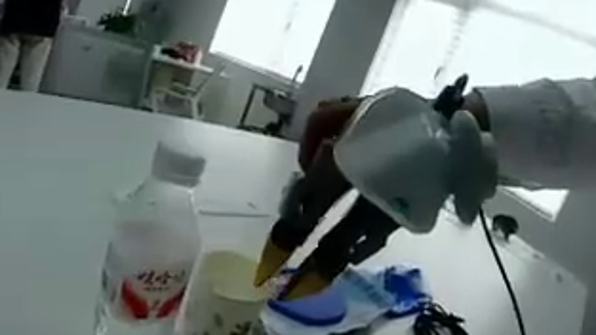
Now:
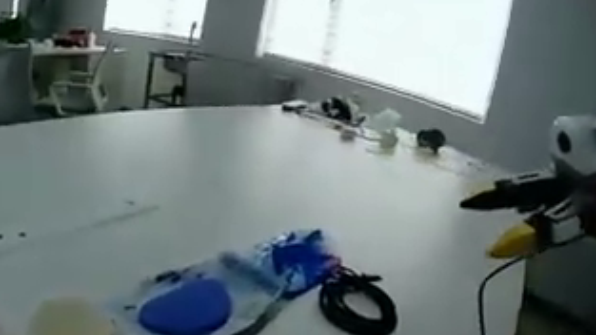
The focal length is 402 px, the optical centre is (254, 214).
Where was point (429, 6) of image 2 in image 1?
hidden
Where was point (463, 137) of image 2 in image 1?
[533, 231]
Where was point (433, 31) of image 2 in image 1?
hidden
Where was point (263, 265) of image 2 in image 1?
[377, 283]
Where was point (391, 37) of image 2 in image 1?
hidden
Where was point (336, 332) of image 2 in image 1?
out of view
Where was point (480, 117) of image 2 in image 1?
[551, 215]
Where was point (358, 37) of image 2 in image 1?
hidden
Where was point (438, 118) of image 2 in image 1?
[514, 208]
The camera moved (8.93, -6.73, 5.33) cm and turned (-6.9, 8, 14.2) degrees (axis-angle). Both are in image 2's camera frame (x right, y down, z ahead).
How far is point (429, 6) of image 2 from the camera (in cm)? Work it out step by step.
Same point in image 1: hidden, so can't triangulate
Depth ≈ 209.3 cm
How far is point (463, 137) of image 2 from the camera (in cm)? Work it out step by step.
Same point in image 1: (533, 231)
Lens distortion: too large to triangulate
Depth ≈ 214.8 cm
